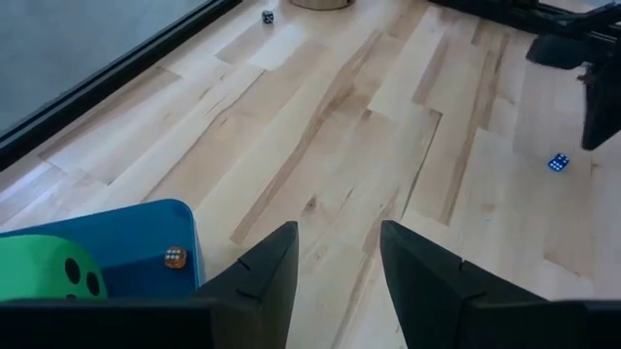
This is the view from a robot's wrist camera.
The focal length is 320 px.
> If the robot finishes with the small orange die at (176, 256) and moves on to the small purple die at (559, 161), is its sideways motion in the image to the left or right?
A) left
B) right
B)
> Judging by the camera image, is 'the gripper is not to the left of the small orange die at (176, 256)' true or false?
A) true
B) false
A)
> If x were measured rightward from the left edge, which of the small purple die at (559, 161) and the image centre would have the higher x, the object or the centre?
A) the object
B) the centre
A)
